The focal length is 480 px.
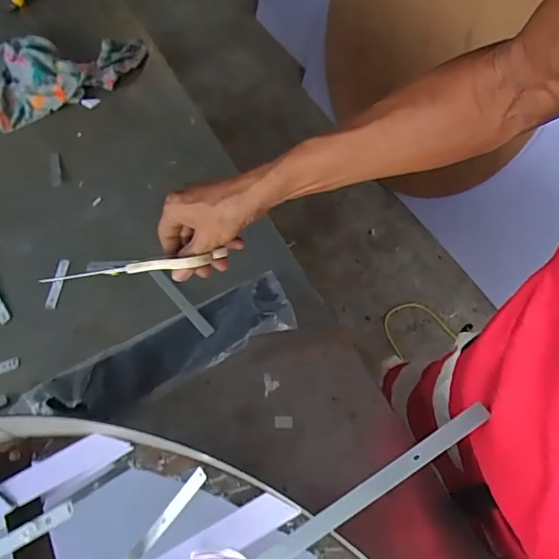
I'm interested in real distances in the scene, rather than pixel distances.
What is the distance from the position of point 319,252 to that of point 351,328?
0.891 feet

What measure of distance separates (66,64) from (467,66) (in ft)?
2.359

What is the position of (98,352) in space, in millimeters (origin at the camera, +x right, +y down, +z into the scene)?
(-226, 91, 598)

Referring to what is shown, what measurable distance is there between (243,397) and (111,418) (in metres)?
0.150

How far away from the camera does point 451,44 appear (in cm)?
145.5

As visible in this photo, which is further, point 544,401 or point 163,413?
point 163,413

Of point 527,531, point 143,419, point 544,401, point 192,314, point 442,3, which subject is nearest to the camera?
point 544,401

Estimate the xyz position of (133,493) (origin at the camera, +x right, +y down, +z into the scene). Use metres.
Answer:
(-0.150, 0.221, 0.496)

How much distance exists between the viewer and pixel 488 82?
1.246 ft

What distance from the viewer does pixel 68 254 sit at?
2.243 feet

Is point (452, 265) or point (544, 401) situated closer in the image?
point (544, 401)

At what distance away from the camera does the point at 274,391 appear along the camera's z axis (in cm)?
57.4

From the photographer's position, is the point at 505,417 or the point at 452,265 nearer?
the point at 505,417

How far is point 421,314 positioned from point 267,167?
111.1 cm

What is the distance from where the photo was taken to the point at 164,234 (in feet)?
1.629

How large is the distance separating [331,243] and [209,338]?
3.263ft

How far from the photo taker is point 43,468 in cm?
44.5

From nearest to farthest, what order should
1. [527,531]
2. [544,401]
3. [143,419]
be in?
1. [544,401]
2. [527,531]
3. [143,419]

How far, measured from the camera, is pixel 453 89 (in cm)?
39.0

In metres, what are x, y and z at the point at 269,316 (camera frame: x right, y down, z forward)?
(-0.012, 0.046, 0.597)

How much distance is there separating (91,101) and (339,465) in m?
0.705

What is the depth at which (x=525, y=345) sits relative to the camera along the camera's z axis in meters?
0.312

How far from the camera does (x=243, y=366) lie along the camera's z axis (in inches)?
23.29
